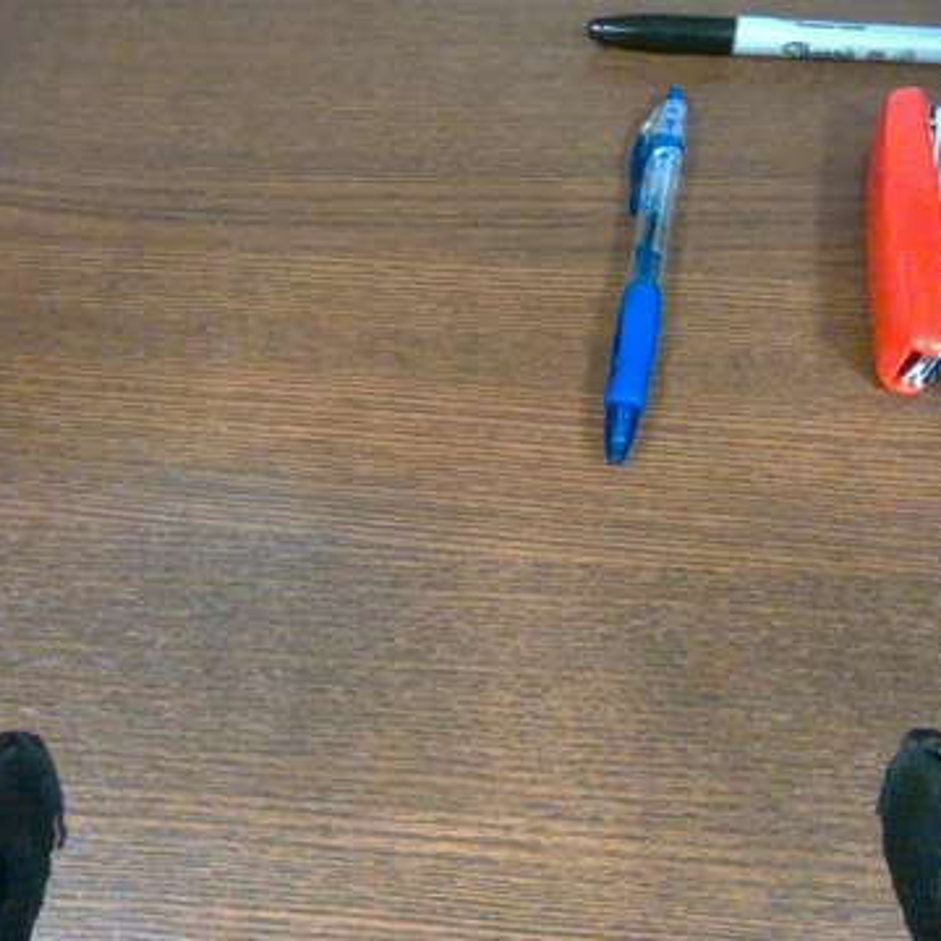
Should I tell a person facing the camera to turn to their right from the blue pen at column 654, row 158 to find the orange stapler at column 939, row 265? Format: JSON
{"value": "no"}
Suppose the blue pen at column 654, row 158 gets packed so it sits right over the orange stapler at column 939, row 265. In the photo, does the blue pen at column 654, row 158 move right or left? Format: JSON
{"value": "right"}
